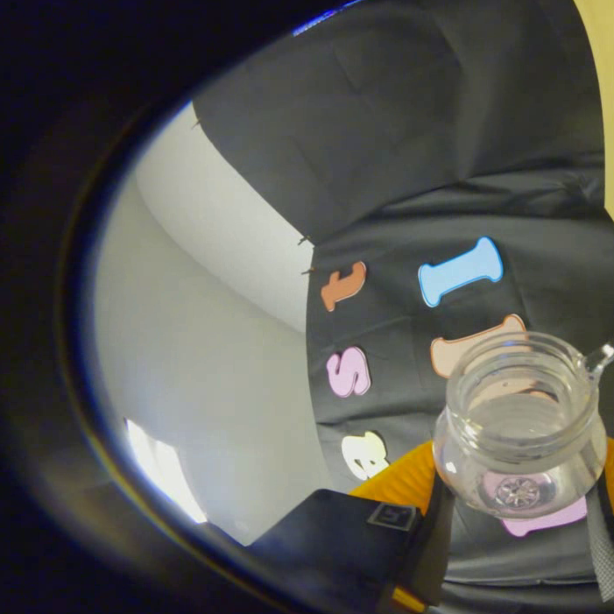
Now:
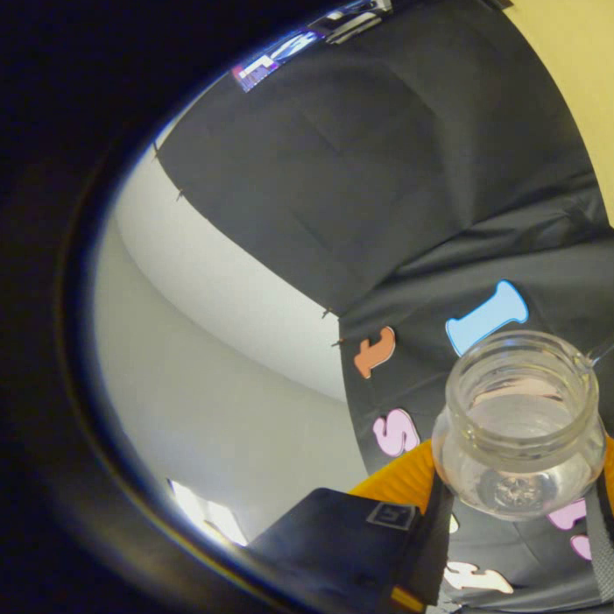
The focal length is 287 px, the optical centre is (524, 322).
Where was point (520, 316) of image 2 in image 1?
[494, 275]
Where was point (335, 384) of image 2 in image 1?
[297, 314]
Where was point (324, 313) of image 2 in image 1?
[301, 240]
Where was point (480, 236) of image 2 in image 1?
[473, 189]
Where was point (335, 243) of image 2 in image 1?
[329, 176]
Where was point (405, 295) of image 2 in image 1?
[385, 234]
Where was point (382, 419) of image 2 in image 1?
[337, 356]
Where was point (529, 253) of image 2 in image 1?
[517, 216]
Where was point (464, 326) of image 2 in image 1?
[437, 274]
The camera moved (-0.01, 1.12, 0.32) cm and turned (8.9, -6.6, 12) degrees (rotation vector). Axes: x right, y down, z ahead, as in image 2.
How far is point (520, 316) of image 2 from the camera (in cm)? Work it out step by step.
In image 1: (494, 275)
Lens distortion: too large to triangulate
Depth ≈ 85.3 cm
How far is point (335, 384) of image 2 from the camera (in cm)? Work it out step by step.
In image 1: (297, 314)
Lens distortion: too large to triangulate
Depth ≈ 234.6 cm
